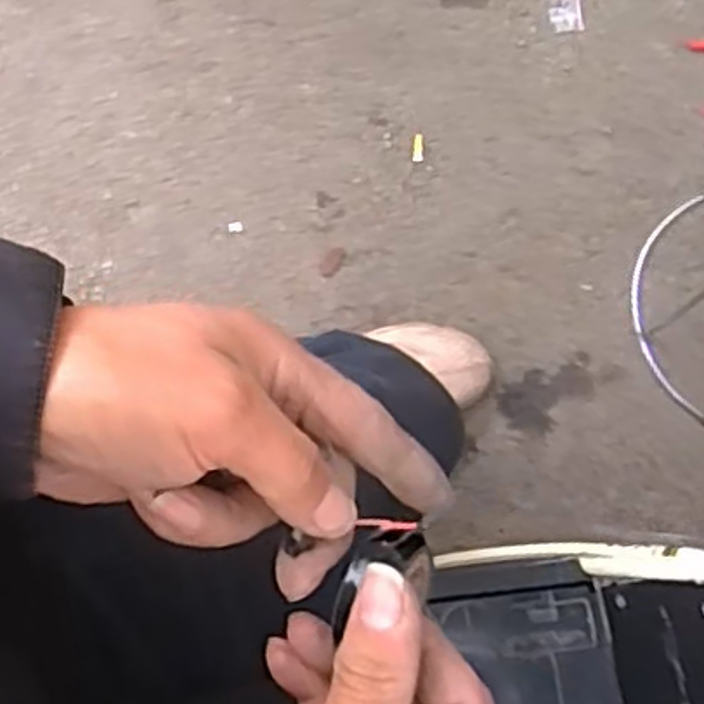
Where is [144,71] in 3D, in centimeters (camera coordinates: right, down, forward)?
(-29.4, -39.8, 134.8)

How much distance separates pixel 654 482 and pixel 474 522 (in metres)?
0.23

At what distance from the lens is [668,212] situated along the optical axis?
1302mm

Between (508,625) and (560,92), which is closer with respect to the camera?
(508,625)

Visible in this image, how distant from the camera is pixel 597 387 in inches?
48.82

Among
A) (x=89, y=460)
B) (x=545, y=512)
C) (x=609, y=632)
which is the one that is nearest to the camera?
(x=89, y=460)

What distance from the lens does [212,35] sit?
1363mm

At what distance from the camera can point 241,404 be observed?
0.951 feet

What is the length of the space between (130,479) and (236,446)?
3.4 centimetres

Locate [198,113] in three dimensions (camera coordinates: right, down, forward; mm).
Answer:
(-214, -333, 1332)

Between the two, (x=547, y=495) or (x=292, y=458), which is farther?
(x=547, y=495)

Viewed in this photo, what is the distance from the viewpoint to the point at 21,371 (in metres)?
0.27

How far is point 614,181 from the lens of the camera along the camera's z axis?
4.309 feet

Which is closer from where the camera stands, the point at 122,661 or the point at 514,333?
the point at 122,661

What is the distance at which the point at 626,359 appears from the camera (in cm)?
124.3

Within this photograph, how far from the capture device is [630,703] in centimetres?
90.2

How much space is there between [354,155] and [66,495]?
40.95 inches

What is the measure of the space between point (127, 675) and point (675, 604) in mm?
571

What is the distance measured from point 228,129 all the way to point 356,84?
19.0cm

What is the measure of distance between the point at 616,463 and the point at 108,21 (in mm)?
920

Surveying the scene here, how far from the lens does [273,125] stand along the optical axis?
1326 mm

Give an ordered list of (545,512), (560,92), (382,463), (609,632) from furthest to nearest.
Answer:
(560,92)
(545,512)
(609,632)
(382,463)

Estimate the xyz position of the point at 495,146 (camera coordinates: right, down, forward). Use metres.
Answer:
(0.193, -0.280, 1.328)
